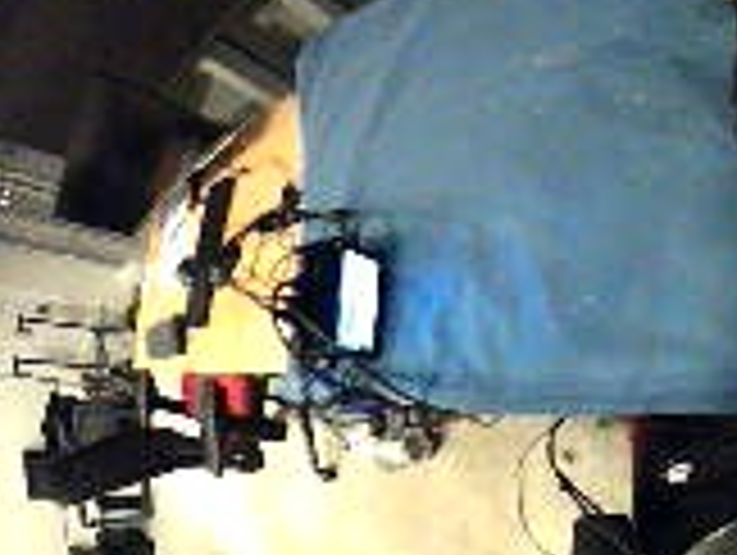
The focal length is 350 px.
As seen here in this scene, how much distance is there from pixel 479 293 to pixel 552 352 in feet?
0.335

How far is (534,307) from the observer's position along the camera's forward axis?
0.334m

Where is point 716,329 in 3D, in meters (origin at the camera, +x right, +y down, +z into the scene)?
(0.303, 0.031, 0.220)

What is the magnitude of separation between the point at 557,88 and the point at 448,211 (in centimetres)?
20.7

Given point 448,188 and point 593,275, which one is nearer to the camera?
point 593,275

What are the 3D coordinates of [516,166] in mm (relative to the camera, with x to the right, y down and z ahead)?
(166, -134, 386)

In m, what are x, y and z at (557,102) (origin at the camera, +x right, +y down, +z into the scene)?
(0.215, -0.218, 0.370)

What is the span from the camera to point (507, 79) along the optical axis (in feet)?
1.379

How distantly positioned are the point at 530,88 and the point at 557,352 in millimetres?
326

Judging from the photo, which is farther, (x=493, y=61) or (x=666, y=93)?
(x=493, y=61)

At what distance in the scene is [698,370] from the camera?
0.727ft

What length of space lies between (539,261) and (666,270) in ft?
0.418

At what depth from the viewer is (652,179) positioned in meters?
0.286

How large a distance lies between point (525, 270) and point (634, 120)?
213mm

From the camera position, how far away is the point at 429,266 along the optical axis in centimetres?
42.6

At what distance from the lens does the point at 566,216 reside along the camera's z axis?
33.6 cm

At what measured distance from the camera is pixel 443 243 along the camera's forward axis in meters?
0.421

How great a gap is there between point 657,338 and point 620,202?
0.140 m

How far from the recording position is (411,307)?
1.399 ft

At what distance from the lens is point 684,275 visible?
250 mm
